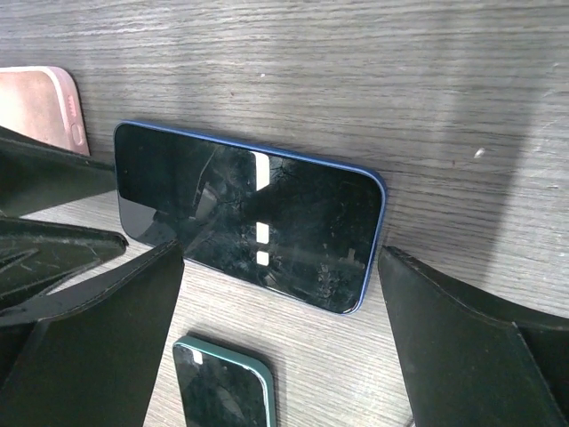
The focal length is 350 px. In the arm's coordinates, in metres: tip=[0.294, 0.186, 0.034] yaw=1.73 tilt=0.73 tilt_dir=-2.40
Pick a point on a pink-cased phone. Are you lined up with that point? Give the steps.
Pink-cased phone: at (40, 107)
Going straight down, the gripper lands at: (293, 244)
Offset right in the image ≈ -0.177 m
Offset up in the image ≈ 0.061 m
Image right, in the arm's axes = (cos(yaw), sin(yaw)) = (cos(1.73), sin(1.73)) = (-0.159, 0.987)
Image up, in the arm's axes = (-sin(yaw), cos(yaw)) = (-0.987, -0.159)
Move = offset right · image right + offset up · image up = -0.177 · (-0.159, 0.987) + 0.061 · (-0.987, -0.159) = (-0.032, -0.184) m
Goal = tip + move = (0.294, 0.186) + (-0.032, -0.184) = (0.262, 0.002) m
Length of the move = √((-0.032)² + (-0.184)²) = 0.187 m
Lined up (within 0.02 m)? 0.187 ≥ 0.02, so no
